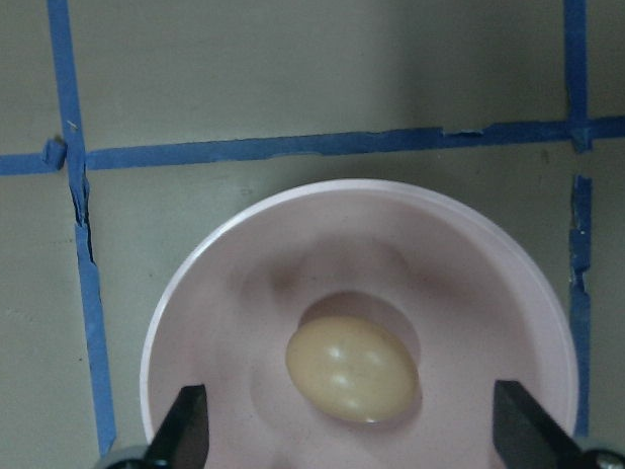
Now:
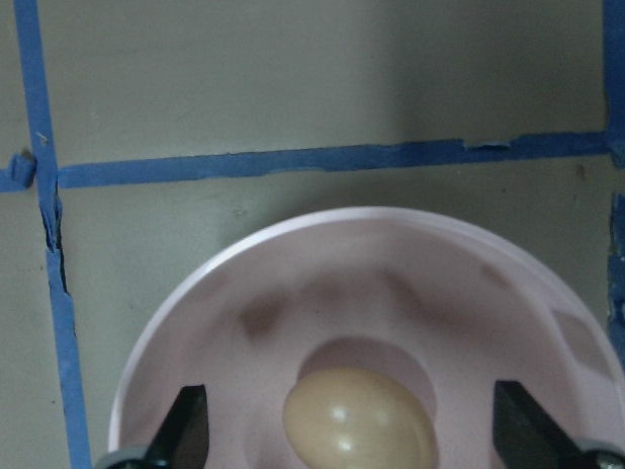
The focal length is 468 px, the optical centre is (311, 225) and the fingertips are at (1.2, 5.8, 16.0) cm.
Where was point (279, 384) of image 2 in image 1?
[283, 331]
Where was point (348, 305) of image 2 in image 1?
[344, 265]
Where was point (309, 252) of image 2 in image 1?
[309, 221]
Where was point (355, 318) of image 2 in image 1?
[350, 277]
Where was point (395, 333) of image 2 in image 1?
[386, 290]
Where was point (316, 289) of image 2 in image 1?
[315, 252]
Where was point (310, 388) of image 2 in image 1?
[310, 331]
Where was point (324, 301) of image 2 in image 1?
[322, 262]
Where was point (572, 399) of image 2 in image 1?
[531, 351]
